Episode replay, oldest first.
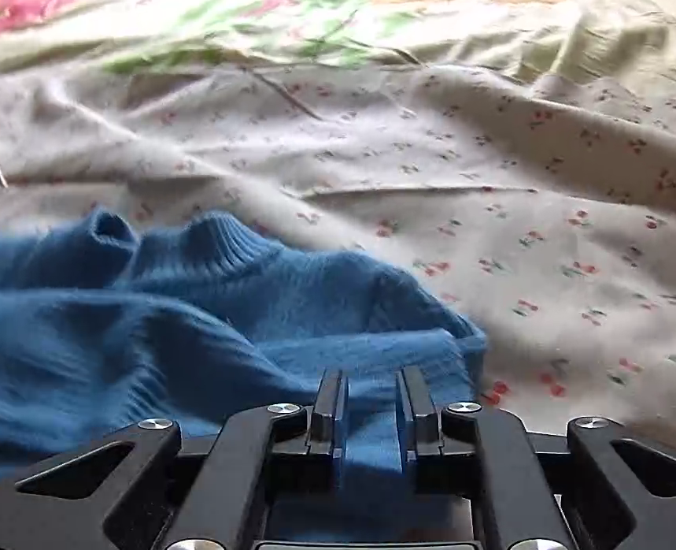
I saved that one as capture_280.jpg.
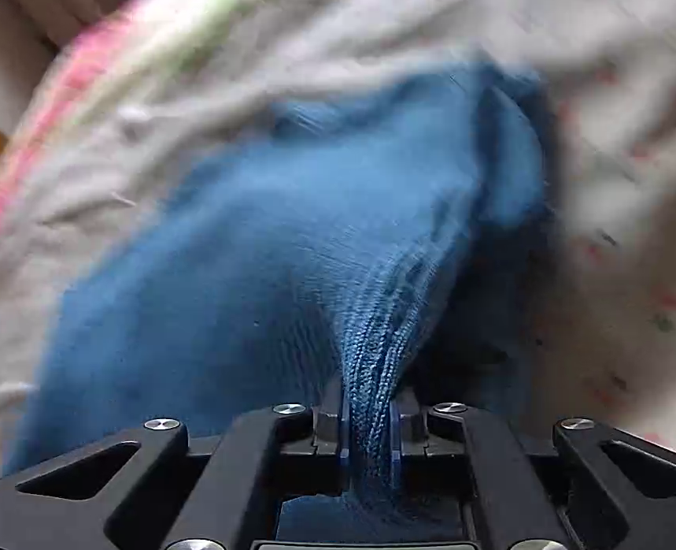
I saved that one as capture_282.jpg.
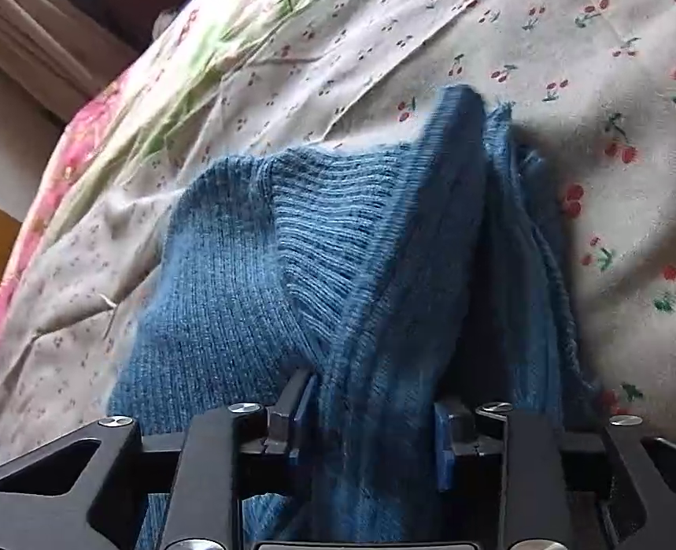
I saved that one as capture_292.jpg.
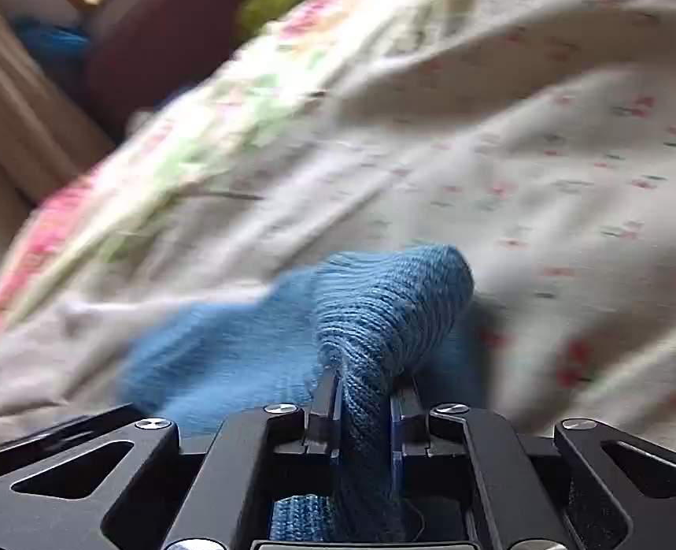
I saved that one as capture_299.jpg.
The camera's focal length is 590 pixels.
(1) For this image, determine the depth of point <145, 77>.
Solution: Approx. 214.2 cm
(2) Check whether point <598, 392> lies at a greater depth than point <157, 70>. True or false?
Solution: False
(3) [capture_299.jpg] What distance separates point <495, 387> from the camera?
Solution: Approx. 19.0 cm
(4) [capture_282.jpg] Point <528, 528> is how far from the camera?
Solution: Approx. 6.2 cm
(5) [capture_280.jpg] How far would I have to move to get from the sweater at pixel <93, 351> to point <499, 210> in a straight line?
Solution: Approx. 22.8 cm
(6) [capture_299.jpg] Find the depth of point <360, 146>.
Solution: Approx. 41.4 cm
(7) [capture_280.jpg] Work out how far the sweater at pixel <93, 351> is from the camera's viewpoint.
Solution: Approx. 23.9 cm
